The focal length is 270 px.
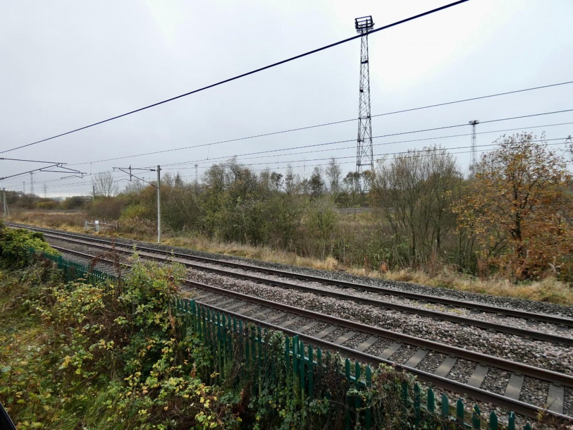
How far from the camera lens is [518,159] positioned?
1017 cm

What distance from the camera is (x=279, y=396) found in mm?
3549

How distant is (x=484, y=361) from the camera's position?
4570mm

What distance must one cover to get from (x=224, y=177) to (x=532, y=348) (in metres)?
19.7

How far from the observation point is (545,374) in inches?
162

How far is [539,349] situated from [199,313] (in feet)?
20.2

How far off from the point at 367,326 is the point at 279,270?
5.81 m

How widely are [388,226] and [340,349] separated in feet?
38.9

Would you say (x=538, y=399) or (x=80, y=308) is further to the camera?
(x=80, y=308)

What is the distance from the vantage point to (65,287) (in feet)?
22.7

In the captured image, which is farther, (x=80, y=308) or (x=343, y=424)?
(x=80, y=308)

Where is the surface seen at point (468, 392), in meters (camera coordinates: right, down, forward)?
(2.53, 2.48, 3.82)

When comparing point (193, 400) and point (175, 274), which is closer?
point (193, 400)

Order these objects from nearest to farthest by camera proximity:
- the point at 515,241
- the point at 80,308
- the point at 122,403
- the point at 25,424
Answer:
the point at 25,424 → the point at 122,403 → the point at 80,308 → the point at 515,241

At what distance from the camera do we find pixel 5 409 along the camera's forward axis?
122 inches

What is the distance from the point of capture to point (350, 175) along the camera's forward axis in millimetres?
22750

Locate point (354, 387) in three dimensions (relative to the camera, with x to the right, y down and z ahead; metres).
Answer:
(0.74, 1.90, 3.03)

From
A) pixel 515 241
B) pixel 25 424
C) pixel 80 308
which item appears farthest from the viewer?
pixel 515 241

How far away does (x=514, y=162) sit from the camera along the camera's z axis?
404 inches

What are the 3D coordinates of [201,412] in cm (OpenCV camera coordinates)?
(-100, 232, 322)

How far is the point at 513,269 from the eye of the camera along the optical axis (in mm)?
10609

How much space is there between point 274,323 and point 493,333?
458 cm

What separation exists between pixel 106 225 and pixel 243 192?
15446 millimetres
